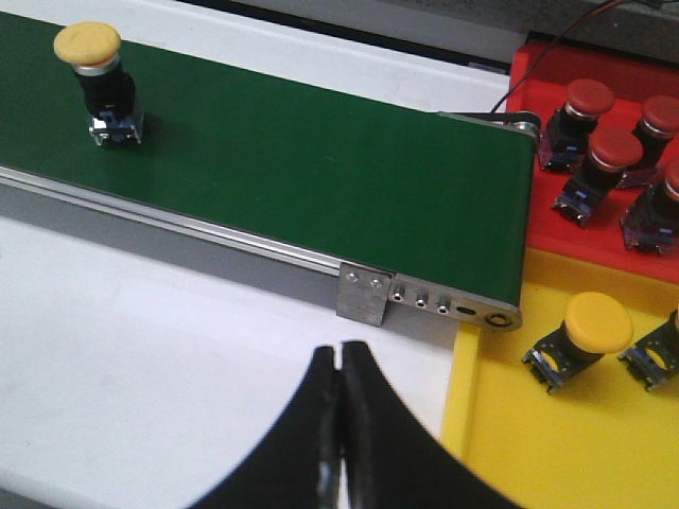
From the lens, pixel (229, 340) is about 36 cm away.
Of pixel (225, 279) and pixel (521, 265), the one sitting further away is pixel (225, 279).
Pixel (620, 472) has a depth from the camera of 32 cm.
